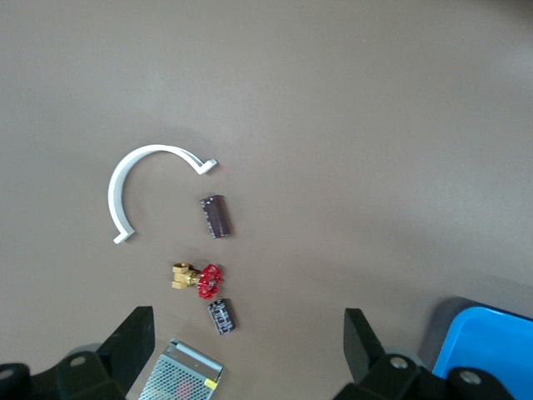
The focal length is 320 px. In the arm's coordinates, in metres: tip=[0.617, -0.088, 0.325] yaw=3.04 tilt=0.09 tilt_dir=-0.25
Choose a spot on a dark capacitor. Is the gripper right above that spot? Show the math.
Dark capacitor: pixel (213, 206)
Going straight down, the gripper lands at: (281, 227)
Offset right in the picture ≈ -0.098 m
Offset up in the picture ≈ 0.036 m
Picture right, in the arm's axes = (cos(yaw), sin(yaw)) = (cos(3.04), sin(3.04)) = (-0.995, 0.101)
Picture up, in the arm's axes = (-sin(yaw), cos(yaw)) = (-0.101, -0.995)
Move = offset right × picture right + offset up × picture up = -0.098 × (-0.995, 0.101) + 0.036 × (-0.101, -0.995) = (0.094, -0.046) m
Target = tip + move = (0.617, -0.088) + (0.094, -0.046) = (0.711, -0.134) m
Length of the move = √(0.094² + (-0.046)²) = 0.105 m
Lined up (within 0.02 m)? 0.105 ≥ 0.02, so no
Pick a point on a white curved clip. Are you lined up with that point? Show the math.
White curved clip: pixel (119, 175)
Going straight down, the gripper lands at: (281, 227)
Offset right in the picture ≈ -0.243 m
Offset up in the picture ≈ 0.085 m
Picture right, in the arm's axes = (cos(yaw), sin(yaw)) = (cos(3.04), sin(3.04)) = (-0.995, 0.101)
Picture up, in the arm's axes = (-sin(yaw), cos(yaw)) = (-0.101, -0.995)
Move = offset right × picture right + offset up × picture up = -0.243 × (-0.995, 0.101) + 0.085 × (-0.101, -0.995) = (0.233, -0.109) m
Target = tip + move = (0.617, -0.088) + (0.233, -0.109) = (0.850, -0.197) m
Length of the move = √(0.233² + (-0.109)²) = 0.257 m
Lined up (within 0.02 m)? 0.257 ≥ 0.02, so no
